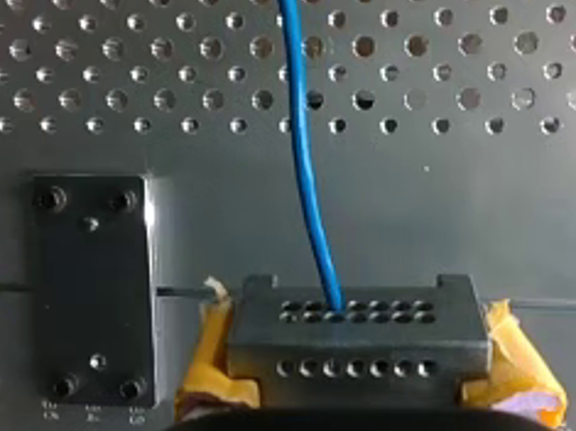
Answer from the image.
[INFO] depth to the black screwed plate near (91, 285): 0.32 meters
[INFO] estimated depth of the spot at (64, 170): 0.31 meters
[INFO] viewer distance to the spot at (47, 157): 0.32 meters
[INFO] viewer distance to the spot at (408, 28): 0.27 meters
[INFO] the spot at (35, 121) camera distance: 0.31 meters
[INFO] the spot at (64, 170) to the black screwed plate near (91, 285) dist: 0.05 meters
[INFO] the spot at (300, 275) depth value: 0.30 meters
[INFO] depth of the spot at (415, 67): 0.28 meters
